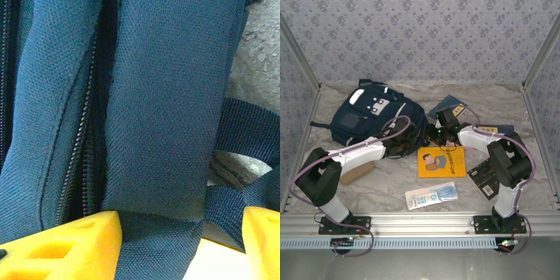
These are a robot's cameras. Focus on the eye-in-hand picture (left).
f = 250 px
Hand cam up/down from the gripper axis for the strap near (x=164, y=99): up
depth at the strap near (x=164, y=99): 8 centimetres
